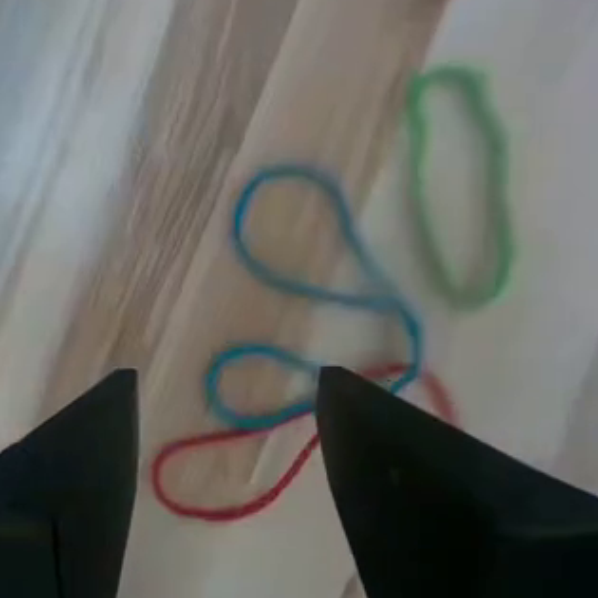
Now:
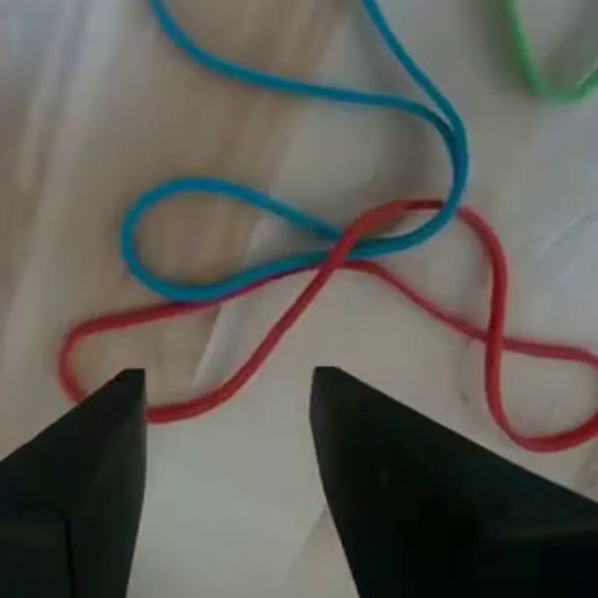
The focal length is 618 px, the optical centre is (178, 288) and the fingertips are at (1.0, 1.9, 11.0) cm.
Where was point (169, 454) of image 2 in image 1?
[222, 549]
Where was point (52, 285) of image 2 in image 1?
[156, 416]
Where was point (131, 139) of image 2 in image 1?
[218, 320]
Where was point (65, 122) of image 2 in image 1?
[178, 305]
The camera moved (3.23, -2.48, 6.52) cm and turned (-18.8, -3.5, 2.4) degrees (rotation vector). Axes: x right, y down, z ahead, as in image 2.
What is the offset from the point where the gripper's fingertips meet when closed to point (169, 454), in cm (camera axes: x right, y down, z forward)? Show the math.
In image 1: (222, 549)
Lens distortion: small
With the camera's turn undone = (222, 549) rotated by (18.8, 3.5, -2.4) degrees = (262, 331)
Shift in y = 331 - 454 = -123 px
Pixels from centre = 331 - 288 = 43 px
Depth = (focal length × move down - pixels from centre × move ahead) / shift = (618 × (-2.48) - 43 × 6.52) / (-123) = (-1532.64 - 280.36) / (-123) = -1813 / (-123) = 14.7 cm
Right of the camera = (x - centre x) × depth / focal length = (169 - 178) × 14.7 / 618 = -0.2 cm
Down from the camera = (y - centre y) × depth / focal length = (454 - 288) × 14.7 / 618 = 3.9 cm
Offset = (right, down, depth) - fingertips = (-0.2, 3.9, 14.7) - (1.0, 1.9, 11.0) = (-1.2, 2.0, 3.7) cm
Between the fingers? no
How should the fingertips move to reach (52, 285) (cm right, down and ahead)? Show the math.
In image 1: (156, 416)
Lens distortion: small
With the camera's turn undone = (156, 416) rotated by (18.8, 3.5, -2.4) degrees = (195, 211)
Shift in x = 195 - 52 = 143 px
Pixels from centre = 195 - 178 = 17 px
Depth = (focal length × move right - pixels from centre × move ahead) / shift = (618 × 3.23 - 17 × 6.52) / 143 = (1996.14 - 110.84) / 143 = 1885.3 / 143 = 13.2 cm
Right of the camera = (x - centre x) × depth / focal length = (52 - 178) × 13.2 / 618 = -2.7 cm
Down from the camera = (y - centre y) × depth / focal length = (285 - 288) × 13.2 / 618 = -0.1 cm
Offset = (right, down, depth) - fingertips = (-2.7, -0.1, 13.2) - (1.0, 1.9, 11.0) = (-3.7, -2.0, 2.2) cm
Between the fingers? no
